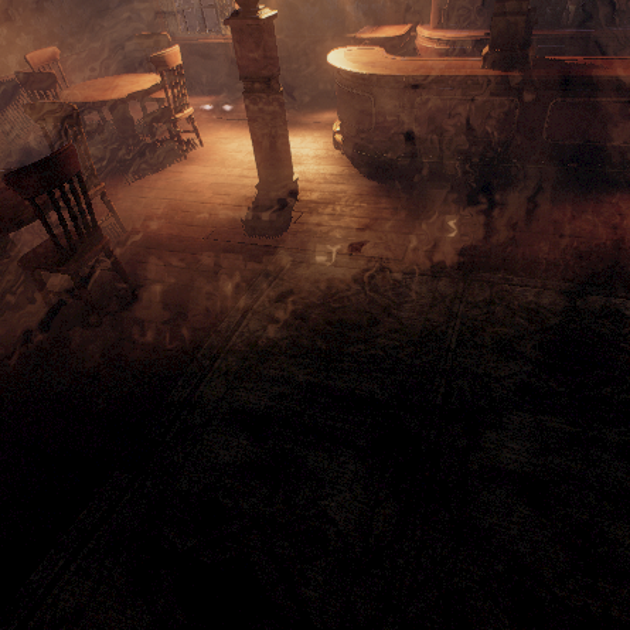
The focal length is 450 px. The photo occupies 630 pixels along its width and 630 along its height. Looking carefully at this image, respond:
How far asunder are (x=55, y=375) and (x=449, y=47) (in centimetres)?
638

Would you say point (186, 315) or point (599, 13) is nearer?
point (186, 315)

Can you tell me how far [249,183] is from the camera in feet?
18.5

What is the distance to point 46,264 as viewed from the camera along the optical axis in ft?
11.4

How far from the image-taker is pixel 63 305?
13.0ft

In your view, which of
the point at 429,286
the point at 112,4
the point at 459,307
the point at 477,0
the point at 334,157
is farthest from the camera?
the point at 112,4

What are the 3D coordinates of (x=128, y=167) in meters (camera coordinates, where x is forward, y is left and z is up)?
(6.40, 2.48, 1.92)

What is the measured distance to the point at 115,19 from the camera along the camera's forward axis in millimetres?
8893

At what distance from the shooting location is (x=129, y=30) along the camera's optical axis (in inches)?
351

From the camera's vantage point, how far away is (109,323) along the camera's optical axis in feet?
12.2

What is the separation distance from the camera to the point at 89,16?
860 cm

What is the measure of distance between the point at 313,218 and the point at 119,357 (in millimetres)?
2377

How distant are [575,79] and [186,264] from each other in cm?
415

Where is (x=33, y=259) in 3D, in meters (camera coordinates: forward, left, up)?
(3.54, 2.10, 0.39)

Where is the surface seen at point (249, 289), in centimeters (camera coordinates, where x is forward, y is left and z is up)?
(386, 54, 19)

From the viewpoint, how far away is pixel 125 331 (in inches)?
142

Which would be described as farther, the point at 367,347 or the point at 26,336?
the point at 26,336

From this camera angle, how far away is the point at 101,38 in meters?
8.86

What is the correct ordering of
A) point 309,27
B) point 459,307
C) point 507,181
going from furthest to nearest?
point 309,27 → point 507,181 → point 459,307

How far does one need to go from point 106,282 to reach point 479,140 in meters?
4.14

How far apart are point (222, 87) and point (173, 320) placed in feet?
22.1

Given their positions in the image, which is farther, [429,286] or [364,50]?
[364,50]

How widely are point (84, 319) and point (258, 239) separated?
5.56 feet
